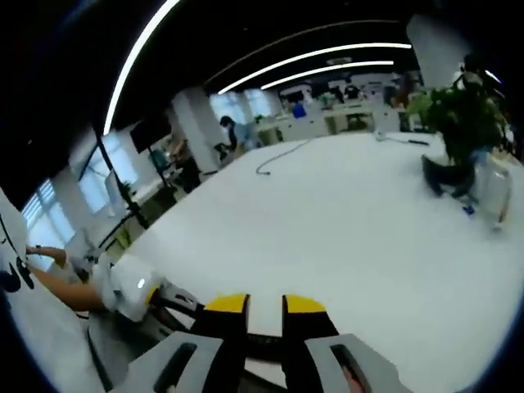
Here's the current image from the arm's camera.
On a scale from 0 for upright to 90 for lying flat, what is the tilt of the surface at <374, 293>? roughly 90 deg
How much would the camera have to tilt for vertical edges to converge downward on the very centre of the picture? roughly 65 deg
